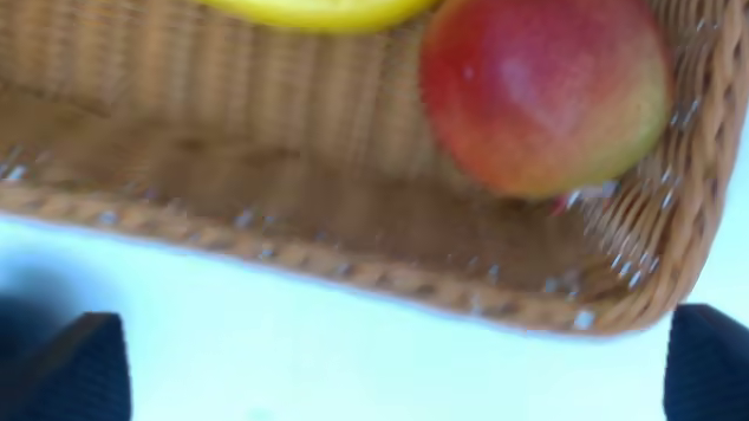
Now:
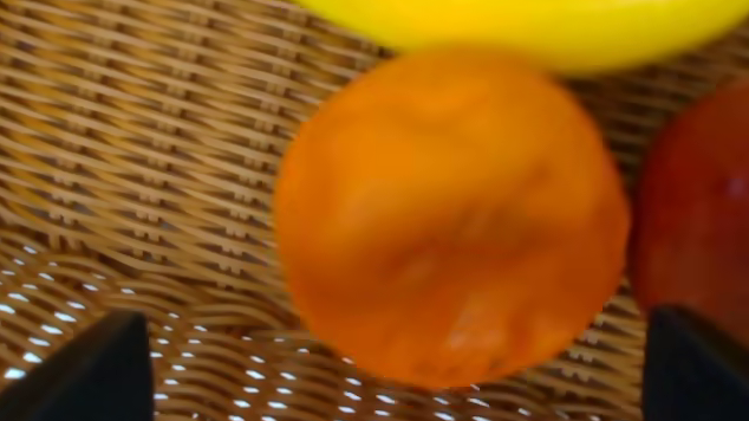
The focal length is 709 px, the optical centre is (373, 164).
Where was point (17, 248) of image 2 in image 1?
[11, 95]
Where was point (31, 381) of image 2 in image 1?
on the gripper
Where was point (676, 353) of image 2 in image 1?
on the gripper
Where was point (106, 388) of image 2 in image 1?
on the gripper
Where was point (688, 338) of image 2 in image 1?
on the gripper
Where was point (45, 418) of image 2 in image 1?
on the gripper
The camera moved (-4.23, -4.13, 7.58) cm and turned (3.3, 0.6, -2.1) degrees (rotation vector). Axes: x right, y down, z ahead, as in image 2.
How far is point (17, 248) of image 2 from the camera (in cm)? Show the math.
Same point in image 1: (11, 95)
Lens distortion: small
With the camera's turn undone = (11, 95) rotated by (-3.3, -0.6, 2.1) degrees = (5, 122)
Shift in y = 122 - 248 = -126 px
Pixels from centre = 122 - 164 = -42 px
Depth = (focal length * move down - pixels from centre * move ahead) / shift = (709 * (-4.13) - (-42) * 7.58) / (-126) = (-2928.17 - (-318.36)) / (-126) = -2609.81 / (-126) = 20.7 cm
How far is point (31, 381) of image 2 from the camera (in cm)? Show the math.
Same point in image 1: it moves with the camera, so can't triangulate
Estimated depth: about 9.3 cm
